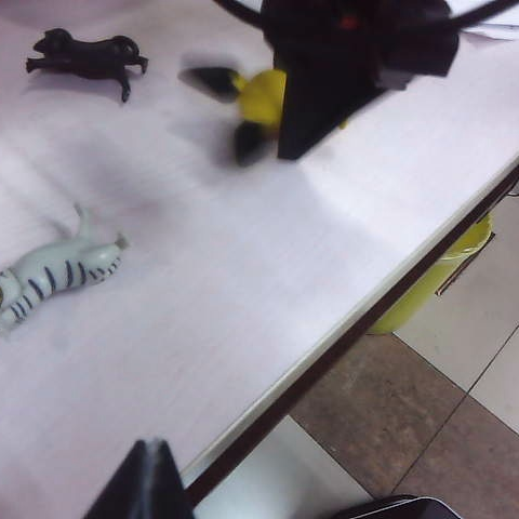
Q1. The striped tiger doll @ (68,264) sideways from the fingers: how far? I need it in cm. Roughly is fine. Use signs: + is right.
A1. -4

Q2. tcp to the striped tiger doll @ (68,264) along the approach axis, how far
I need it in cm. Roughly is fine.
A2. 8

